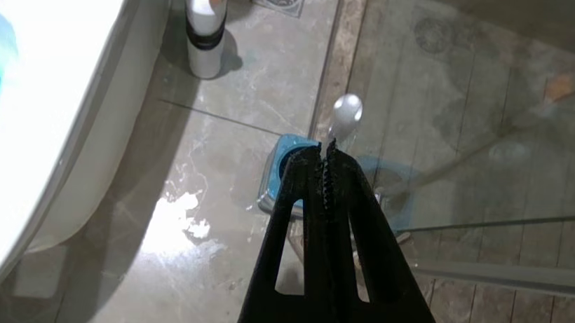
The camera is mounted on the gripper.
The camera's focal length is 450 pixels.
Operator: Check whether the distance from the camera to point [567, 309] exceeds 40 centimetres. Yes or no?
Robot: Yes.
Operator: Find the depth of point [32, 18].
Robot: Around 39.8 centimetres.
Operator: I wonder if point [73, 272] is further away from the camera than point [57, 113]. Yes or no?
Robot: Yes.
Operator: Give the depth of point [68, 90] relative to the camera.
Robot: About 39.4 centimetres from the camera.
